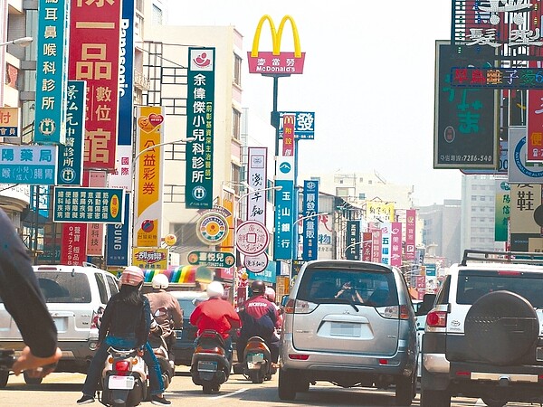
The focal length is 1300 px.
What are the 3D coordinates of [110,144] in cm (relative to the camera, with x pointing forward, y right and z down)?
(3750, -464, -171)

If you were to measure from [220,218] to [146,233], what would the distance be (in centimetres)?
899

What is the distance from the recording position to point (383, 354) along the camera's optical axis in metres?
16.8

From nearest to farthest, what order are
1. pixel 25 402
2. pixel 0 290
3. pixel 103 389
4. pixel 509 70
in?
pixel 0 290 → pixel 103 389 → pixel 25 402 → pixel 509 70

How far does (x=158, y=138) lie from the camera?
1817 inches

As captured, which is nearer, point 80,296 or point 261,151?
point 80,296

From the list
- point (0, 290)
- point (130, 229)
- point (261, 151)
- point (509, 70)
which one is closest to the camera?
point (0, 290)

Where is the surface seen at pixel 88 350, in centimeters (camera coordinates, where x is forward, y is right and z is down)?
(1789, -252, 203)

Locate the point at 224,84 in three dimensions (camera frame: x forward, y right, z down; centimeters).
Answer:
(7894, -283, -723)

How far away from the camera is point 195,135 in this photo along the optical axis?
48656 mm

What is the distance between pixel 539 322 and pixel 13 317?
10.4 metres

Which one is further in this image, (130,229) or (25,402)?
(130,229)

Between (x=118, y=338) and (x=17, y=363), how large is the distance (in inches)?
360

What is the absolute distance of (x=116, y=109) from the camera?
3759 cm

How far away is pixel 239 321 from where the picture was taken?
1830 centimetres

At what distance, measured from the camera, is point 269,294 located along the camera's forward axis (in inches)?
906

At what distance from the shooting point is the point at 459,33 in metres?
28.2

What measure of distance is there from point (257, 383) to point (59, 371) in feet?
12.3

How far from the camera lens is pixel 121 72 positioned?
128ft

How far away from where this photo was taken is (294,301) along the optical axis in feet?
55.8

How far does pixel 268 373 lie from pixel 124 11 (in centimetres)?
1929

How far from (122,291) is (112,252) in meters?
31.2

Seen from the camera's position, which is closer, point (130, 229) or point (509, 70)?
point (509, 70)
